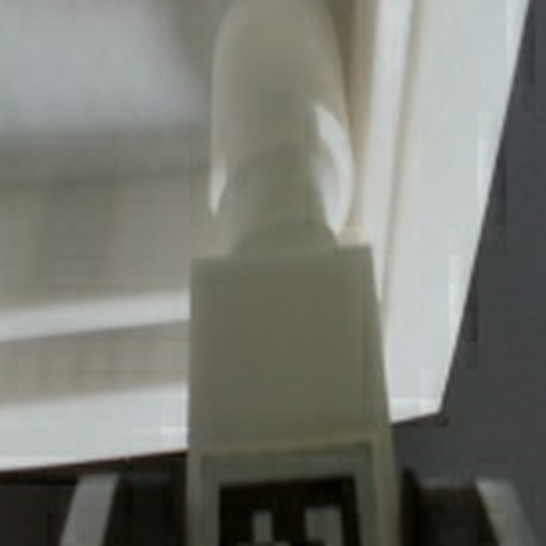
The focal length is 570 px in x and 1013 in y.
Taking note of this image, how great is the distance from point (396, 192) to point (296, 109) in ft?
0.151

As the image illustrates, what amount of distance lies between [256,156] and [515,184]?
115 millimetres

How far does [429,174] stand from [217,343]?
2.72 inches

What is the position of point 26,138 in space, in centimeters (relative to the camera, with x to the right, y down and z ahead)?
(-6.7, -2.1, 15.2)

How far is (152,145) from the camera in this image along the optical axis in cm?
15.6

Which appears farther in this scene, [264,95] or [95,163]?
[95,163]

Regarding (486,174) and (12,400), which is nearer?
(486,174)

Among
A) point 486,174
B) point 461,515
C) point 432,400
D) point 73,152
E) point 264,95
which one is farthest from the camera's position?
point 432,400

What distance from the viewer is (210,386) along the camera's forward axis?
8.0 centimetres

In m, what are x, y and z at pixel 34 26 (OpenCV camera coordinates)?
(-0.059, -0.034, 0.137)

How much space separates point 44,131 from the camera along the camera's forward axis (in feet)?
0.496

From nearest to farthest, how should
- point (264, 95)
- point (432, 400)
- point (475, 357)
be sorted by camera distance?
point (264, 95)
point (432, 400)
point (475, 357)

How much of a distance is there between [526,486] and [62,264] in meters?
0.215

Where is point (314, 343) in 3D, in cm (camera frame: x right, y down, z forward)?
(0.6, 0.6, 8.1)

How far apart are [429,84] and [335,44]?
0.075 ft

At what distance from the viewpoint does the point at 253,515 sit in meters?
0.075

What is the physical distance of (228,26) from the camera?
133mm

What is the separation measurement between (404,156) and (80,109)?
3.30 inches

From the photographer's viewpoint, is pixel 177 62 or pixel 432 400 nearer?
pixel 177 62

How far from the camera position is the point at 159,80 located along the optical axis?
146 mm

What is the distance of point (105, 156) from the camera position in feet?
0.513

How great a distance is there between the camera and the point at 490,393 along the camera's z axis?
0.755 feet

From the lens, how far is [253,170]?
0.306 ft
